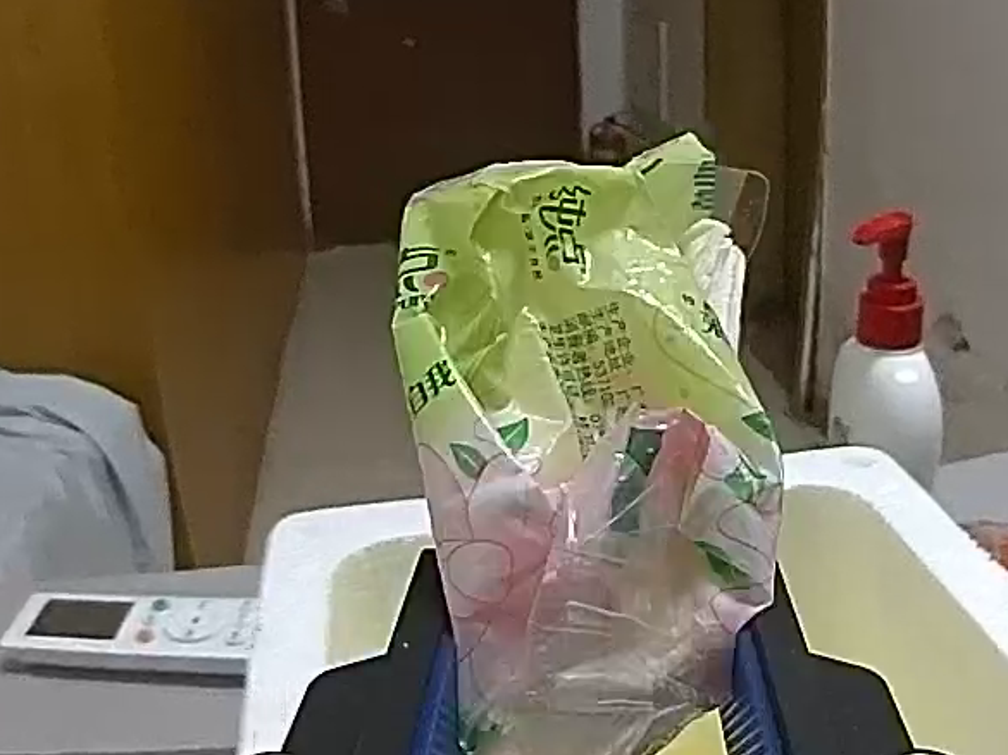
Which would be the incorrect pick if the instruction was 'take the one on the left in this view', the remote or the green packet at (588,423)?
The green packet
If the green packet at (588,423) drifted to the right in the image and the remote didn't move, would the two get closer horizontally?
No
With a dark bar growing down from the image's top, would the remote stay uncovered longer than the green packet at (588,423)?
Yes
